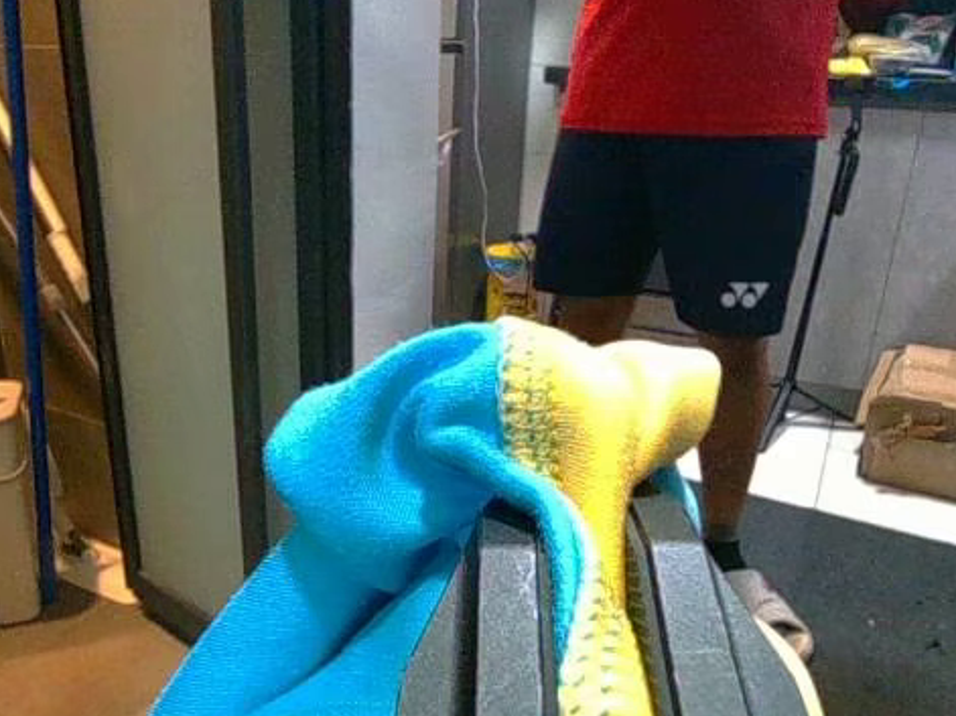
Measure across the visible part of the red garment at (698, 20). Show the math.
Physical span ≈ 30.5 cm
Edges: (585, 6), (832, 37)
Span in pixels = √((832 - 585)² + (37 - 6)²) = 249 px
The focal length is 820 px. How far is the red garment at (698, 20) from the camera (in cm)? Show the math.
Depth = focal length · physical span / span in pixels = 820 · 30.5 / 249 = 100.4 cm
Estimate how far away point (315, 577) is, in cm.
11.5
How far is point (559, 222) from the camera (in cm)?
112.9
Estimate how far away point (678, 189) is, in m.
1.035
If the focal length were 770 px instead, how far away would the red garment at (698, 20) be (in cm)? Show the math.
Depth = focal length · physical span / span in pixels = 770 · 30.5 / 249 = 94.3 cm
